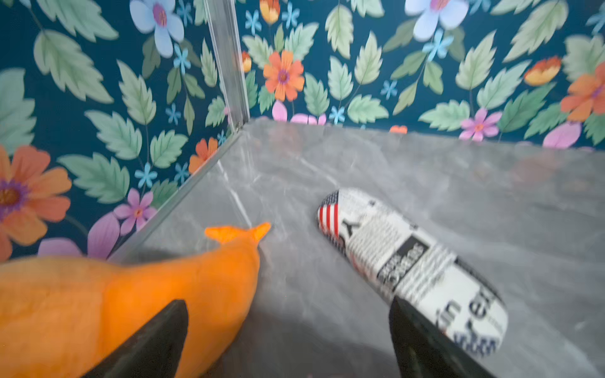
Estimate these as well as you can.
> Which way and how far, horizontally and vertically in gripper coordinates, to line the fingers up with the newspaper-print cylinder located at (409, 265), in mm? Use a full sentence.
The in-plane displacement from the gripper axis to the newspaper-print cylinder located at (409, 265) amounts to 91 millimeters to the right and 37 millimeters down.
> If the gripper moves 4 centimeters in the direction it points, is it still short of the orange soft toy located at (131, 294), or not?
No.
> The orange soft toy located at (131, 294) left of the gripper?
Yes.
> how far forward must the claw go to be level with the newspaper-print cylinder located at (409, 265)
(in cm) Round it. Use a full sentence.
In the gripper's forward direction, the gap from the tips to the newspaper-print cylinder located at (409, 265) measures 6 centimeters.
